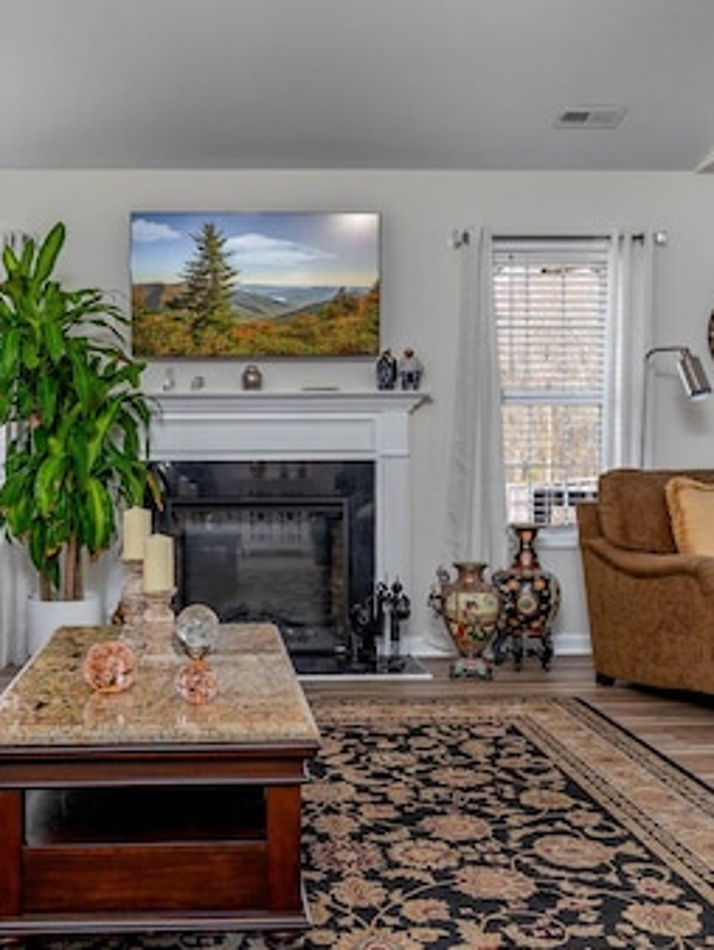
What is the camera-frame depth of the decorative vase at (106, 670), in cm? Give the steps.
Edges: (110, 639), (109, 694)
True span across the view ≈ 12.1 cm
Span in pixels = √((110 − 109)² + (694 − 639)²) = 55 px
Focal length ≈ 1080 px
Distance from the camera = focal length × true span ÷ span in pixels = 1080 × 12.1 ÷ 55 = 237.6 cm
